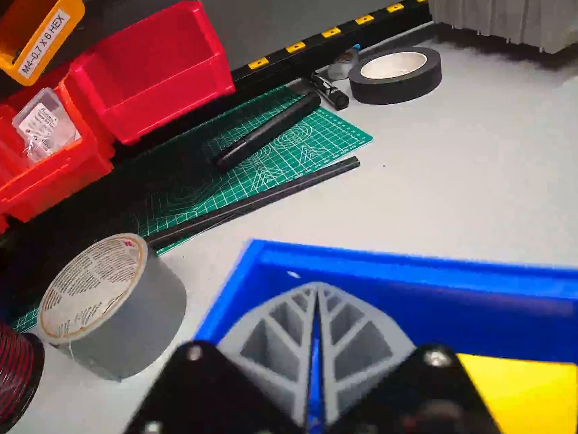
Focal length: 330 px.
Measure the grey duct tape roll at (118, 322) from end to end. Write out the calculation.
Physical span ≈ 7.7 cm
Opposite edges: (70, 356), (159, 260)
Span in the image = sqrt((159 - 70)^2 + (356 - 260)^2) = 131 px
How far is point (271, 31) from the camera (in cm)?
36.4
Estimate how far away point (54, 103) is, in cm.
24.8
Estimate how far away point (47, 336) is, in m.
0.169
